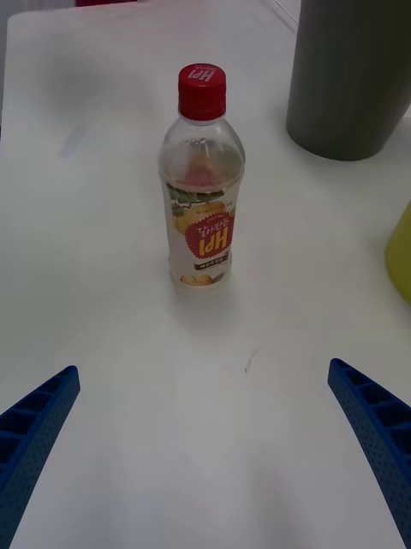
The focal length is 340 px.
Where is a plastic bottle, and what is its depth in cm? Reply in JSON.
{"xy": [202, 179], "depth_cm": 23.6}
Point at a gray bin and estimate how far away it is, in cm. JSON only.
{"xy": [354, 76], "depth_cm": 38.7}
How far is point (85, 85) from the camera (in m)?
0.586
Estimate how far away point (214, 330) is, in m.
0.336
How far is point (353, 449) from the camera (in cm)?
27.6
